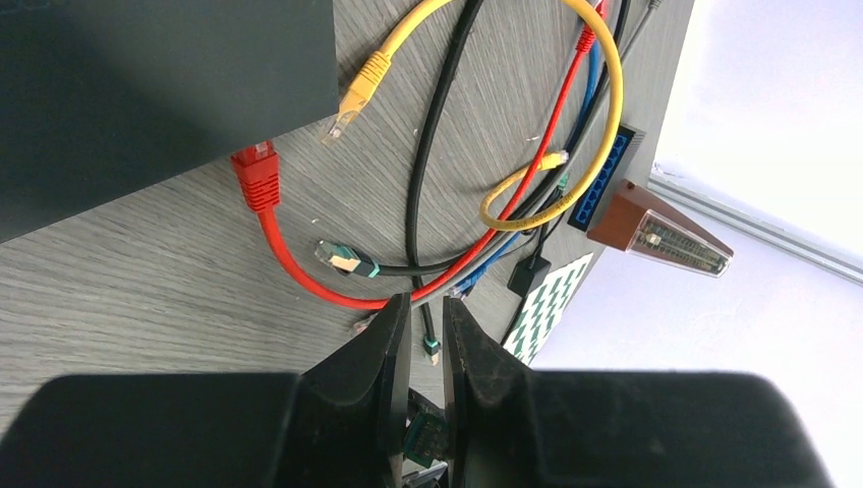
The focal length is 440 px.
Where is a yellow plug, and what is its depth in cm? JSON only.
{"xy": [369, 76], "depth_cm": 17.5}
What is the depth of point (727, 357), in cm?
87.7
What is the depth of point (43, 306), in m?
0.134
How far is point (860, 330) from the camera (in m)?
0.824
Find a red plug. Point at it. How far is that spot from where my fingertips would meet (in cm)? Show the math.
Where the fingertips would meet: at (421, 299), depth: about 14.9 cm
Red plug: at (255, 160), depth: about 14.9 cm
Ahead = object depth - fingertip depth = 14.9 - 14.9 = 0.0 cm
Right of the fingertips: about -5.7 cm
Down from the fingertips: about -4.7 cm
Straight-line distance = sqrt(ahead^2 + right^2 + down^2) = sqrt(0.0^2 + (-5.7)^2 + (-4.7)^2) = 7.4 cm
